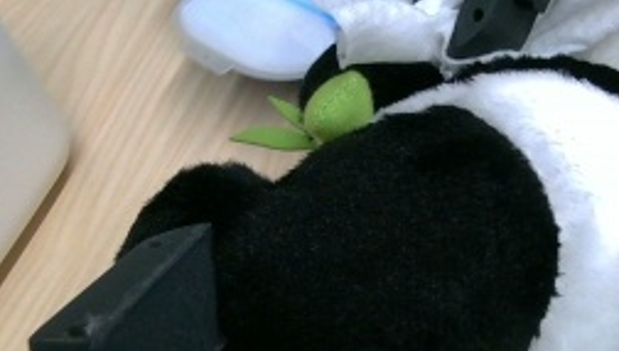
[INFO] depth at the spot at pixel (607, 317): 9 cm
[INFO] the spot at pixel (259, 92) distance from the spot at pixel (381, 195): 22 cm
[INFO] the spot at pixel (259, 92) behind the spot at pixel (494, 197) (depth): 21 cm
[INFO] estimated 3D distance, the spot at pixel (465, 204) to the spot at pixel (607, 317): 4 cm
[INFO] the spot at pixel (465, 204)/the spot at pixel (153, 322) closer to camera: the spot at pixel (153, 322)
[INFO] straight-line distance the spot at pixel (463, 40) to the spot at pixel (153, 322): 9 cm
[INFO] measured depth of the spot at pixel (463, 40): 12 cm
